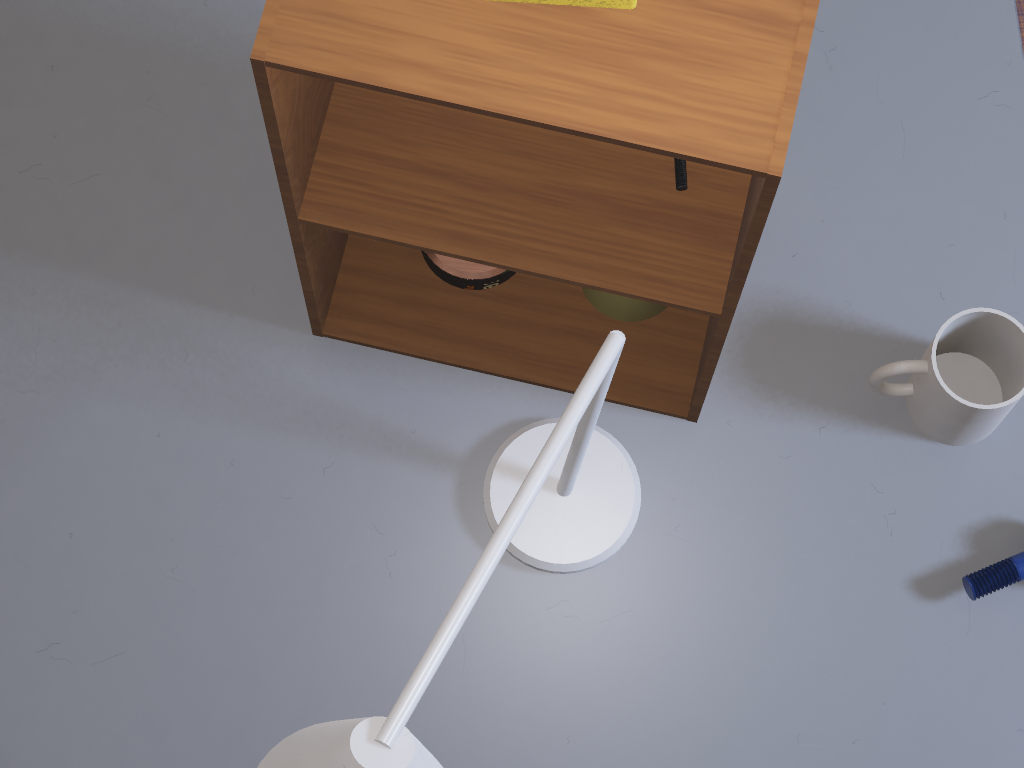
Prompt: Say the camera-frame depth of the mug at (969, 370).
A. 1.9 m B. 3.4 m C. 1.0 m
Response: A

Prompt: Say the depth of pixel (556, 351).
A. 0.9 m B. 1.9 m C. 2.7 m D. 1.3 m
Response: B

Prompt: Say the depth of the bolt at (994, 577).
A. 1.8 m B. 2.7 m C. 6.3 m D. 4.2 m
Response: A

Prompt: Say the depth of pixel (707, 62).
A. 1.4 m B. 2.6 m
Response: A

